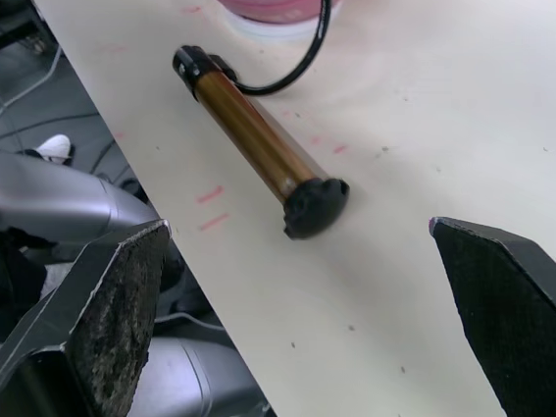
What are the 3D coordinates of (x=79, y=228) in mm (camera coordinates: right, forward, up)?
(-242, 460, -24)

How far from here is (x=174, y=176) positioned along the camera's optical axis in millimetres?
277

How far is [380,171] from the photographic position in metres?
0.265

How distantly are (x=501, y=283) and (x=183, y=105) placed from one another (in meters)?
0.281

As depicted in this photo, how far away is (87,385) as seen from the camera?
0.197 feet

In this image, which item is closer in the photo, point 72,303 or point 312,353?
point 72,303

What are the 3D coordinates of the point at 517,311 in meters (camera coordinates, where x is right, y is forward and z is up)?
(0.044, 0.071, -0.019)

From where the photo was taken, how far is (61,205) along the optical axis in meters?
0.426

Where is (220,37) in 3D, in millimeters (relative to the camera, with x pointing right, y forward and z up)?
(-53, 349, 157)

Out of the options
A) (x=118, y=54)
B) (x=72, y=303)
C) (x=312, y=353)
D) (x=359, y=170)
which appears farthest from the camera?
(x=118, y=54)

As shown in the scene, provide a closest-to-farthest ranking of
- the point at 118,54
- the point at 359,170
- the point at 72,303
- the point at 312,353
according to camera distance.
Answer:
the point at 72,303 < the point at 312,353 < the point at 359,170 < the point at 118,54

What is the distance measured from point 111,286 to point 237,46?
0.317 m

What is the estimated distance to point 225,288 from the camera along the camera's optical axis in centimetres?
23.3

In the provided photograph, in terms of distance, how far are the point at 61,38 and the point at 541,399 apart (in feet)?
1.470

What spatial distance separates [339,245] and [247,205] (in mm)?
67

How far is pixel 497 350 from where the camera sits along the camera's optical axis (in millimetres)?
78

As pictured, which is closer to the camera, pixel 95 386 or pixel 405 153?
pixel 95 386

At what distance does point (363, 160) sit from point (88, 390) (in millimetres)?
236

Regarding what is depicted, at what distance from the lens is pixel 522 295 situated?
0.070 meters

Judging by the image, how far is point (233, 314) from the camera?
225mm

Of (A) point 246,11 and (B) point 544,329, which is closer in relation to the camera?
(B) point 544,329

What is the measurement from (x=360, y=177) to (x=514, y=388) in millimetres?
200

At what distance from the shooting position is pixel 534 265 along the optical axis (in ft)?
0.231
